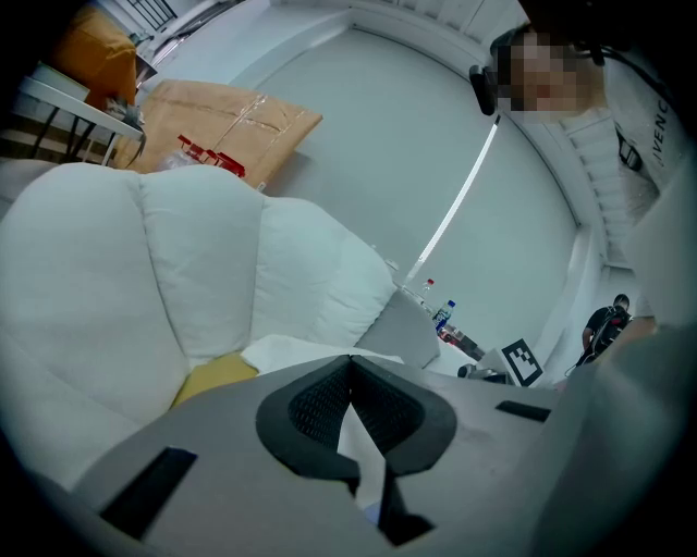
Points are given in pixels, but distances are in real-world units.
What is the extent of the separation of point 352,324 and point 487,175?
1570 millimetres

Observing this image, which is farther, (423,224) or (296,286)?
(423,224)

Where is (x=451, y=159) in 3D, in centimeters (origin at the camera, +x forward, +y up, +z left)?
(95.8, 87.2, -76.2)

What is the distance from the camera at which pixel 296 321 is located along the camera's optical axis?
1.174ft

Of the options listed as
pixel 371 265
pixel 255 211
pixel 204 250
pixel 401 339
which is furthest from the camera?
pixel 371 265

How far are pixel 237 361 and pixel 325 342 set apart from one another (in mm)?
210

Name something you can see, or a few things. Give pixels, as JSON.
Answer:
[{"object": "cardboard box", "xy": [219, 125]}]

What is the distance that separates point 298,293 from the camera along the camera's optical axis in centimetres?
36.0

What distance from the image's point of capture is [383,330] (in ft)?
1.502

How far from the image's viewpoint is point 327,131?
902 mm

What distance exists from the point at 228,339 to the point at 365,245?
46.7 cm

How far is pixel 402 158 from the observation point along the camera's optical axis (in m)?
0.948

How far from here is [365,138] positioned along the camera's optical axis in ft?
3.021

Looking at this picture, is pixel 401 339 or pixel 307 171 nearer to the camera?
pixel 401 339

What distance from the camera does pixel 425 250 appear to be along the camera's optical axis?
103.0 cm

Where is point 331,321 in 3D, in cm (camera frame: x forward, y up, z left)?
(40.0, -11.4, 4.4)

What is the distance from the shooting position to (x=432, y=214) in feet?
3.293

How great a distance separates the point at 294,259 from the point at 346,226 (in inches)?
27.16
